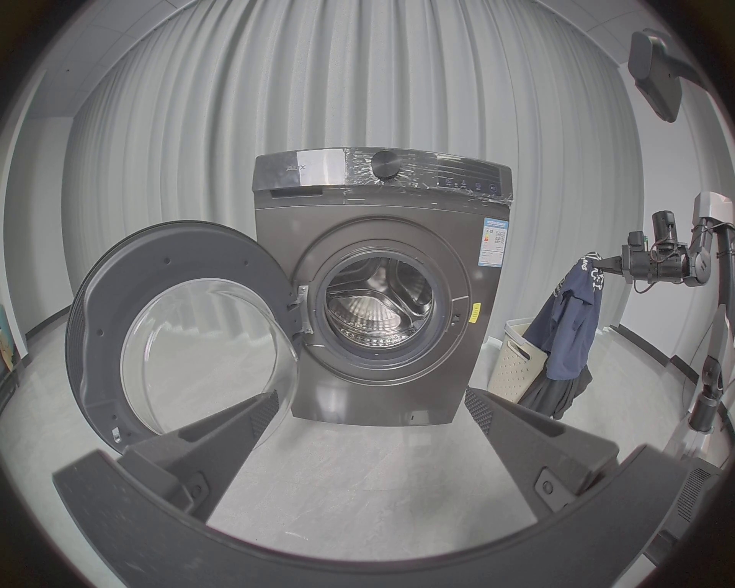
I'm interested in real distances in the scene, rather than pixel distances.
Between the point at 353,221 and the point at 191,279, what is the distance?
0.321 metres

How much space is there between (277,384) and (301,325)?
15.0cm

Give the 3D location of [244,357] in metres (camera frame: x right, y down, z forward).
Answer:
(-0.667, 0.352, 0.955)

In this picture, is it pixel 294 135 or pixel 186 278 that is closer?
pixel 186 278

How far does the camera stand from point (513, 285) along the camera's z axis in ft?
3.323

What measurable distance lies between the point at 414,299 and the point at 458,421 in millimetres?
522

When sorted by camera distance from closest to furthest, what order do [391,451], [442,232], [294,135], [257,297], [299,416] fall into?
[257,297] < [442,232] < [391,451] < [299,416] < [294,135]

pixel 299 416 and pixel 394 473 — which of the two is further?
pixel 299 416

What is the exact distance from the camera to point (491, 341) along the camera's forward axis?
1144 mm

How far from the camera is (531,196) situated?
825 millimetres

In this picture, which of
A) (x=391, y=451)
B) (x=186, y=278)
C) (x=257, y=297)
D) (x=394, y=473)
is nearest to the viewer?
(x=186, y=278)

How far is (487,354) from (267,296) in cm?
118.3

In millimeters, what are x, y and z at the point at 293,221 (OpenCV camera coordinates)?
(-162, -159, 412)

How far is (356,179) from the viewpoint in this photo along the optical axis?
36.8 centimetres

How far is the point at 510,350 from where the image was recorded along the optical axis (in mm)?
636

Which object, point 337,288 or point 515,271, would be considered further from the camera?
point 515,271

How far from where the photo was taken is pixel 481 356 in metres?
1.024

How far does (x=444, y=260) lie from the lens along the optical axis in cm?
43.6

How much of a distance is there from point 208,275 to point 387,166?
37.2cm

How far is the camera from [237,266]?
29.7 cm

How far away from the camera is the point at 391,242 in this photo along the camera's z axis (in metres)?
0.431

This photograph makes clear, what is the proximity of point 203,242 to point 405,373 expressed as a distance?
0.559 m

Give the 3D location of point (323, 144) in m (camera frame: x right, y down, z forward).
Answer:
(-0.205, -0.707, 0.796)
